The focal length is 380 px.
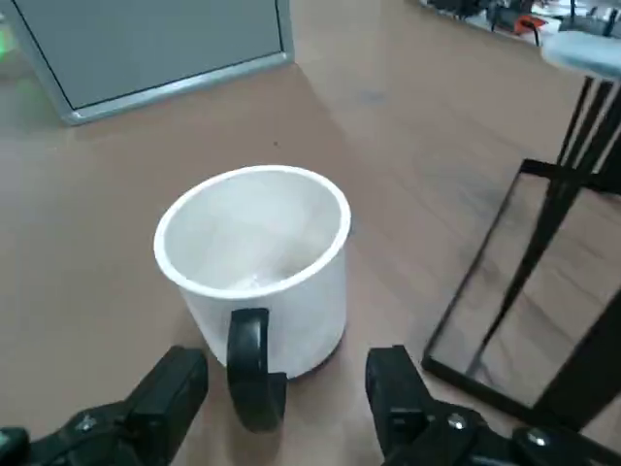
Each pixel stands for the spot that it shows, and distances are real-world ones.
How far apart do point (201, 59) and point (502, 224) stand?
0.460m

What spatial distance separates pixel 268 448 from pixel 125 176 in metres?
0.313

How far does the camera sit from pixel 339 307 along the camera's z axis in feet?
0.635

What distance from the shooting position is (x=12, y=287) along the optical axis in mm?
281

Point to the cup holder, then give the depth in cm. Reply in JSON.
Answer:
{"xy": [543, 282], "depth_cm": 24.5}

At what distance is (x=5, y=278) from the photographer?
289 millimetres

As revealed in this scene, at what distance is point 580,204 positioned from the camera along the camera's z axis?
29.8cm

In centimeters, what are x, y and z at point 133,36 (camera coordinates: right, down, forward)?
(-23.0, -25.6, 47.5)

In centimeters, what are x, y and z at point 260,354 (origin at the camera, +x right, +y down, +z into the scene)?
(-2.0, 4.4, 14.1)

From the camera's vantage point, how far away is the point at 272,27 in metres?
0.561

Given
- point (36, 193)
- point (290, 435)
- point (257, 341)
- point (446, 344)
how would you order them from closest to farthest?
point (257, 341)
point (290, 435)
point (446, 344)
point (36, 193)

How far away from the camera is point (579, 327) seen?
21.9cm

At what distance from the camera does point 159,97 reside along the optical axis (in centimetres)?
52.2

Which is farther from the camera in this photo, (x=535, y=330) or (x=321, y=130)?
(x=321, y=130)

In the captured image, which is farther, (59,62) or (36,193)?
(59,62)

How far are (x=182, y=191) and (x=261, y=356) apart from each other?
0.837 ft

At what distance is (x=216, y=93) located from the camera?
20.79 inches

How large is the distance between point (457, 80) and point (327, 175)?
27.3 cm
